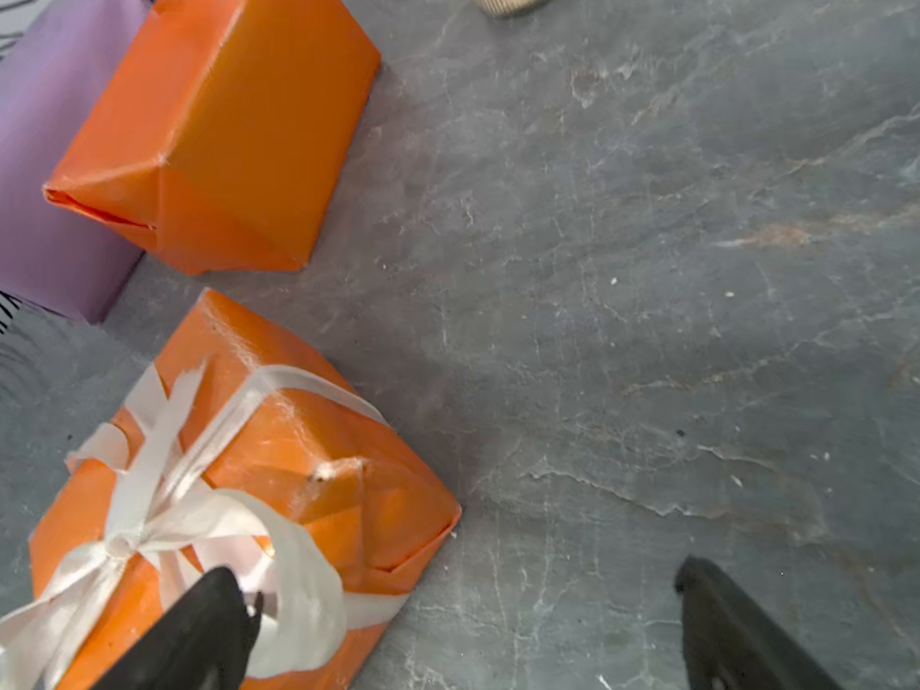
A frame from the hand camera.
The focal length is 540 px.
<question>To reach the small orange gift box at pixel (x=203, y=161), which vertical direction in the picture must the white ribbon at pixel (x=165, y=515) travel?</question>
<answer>up</answer>
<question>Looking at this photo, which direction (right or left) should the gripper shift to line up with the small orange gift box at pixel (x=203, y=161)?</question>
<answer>left</answer>
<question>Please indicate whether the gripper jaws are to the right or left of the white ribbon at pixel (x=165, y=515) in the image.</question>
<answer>right</answer>
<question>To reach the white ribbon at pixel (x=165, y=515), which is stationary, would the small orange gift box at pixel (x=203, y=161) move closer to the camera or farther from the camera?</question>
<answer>closer</answer>
